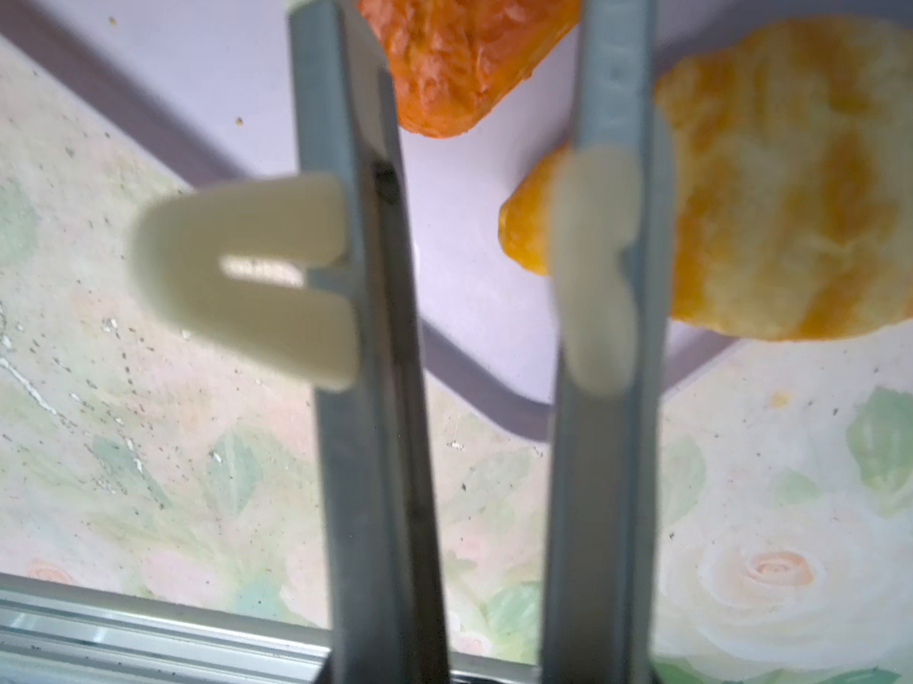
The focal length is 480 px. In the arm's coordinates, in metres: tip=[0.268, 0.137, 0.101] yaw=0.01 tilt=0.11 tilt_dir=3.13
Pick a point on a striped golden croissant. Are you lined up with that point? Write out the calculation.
Striped golden croissant: at (897, 174)
Spot straight below the gripper: (499, 325)
Offset right in the picture ≈ 0.074 m
Offset up in the picture ≈ 0.066 m
Picture right, in the arm's axes = (cos(yaw), sin(yaw)) = (cos(0.01), sin(0.01)) = (1.000, 0.010)
Picture up, in the arm's axes = (-sin(yaw), cos(yaw)) = (-0.010, 1.000)
Move = offset right × picture right + offset up × picture up = 0.074 × (1.000, 0.010) + 0.066 × (-0.010, 1.000) = (0.073, 0.067) m
Goal = tip + move = (0.268, 0.137) + (0.073, 0.067) = (0.341, 0.204) m
Distance to move = √(0.073² + 0.067²) = 0.099 m
Lined up (within 0.02 m)? 0.099 ≥ 0.02, so no
